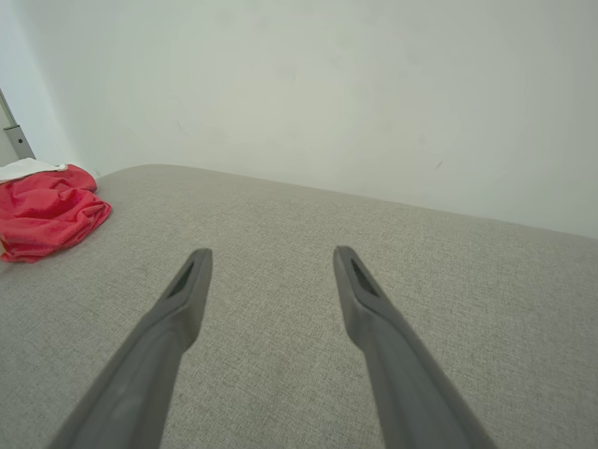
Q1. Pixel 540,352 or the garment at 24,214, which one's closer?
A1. Pixel 540,352.

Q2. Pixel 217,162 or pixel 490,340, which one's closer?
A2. Pixel 490,340.

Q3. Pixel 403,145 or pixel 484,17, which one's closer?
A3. Pixel 484,17.

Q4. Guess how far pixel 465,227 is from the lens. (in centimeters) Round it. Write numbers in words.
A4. Thirty-four centimetres.

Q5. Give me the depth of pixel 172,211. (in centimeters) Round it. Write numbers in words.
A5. Thirty-eight centimetres.

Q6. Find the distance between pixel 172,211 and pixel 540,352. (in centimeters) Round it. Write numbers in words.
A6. Thirty-eight centimetres.

